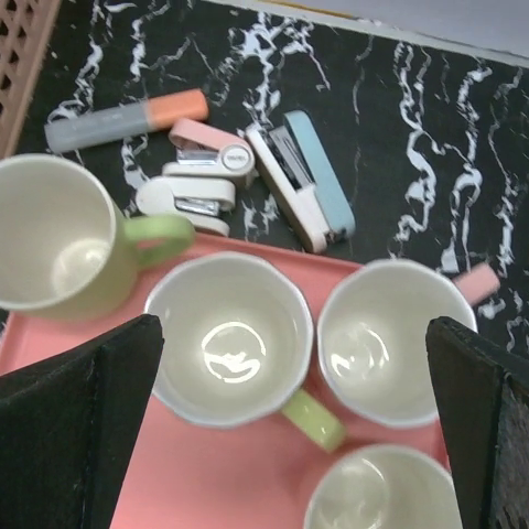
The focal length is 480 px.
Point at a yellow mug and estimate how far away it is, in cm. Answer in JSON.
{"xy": [47, 258], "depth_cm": 31.7}
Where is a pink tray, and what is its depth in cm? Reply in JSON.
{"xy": [213, 478], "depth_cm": 31.2}
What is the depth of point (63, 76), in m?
0.37
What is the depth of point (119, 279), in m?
0.27
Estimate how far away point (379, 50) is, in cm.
41.6
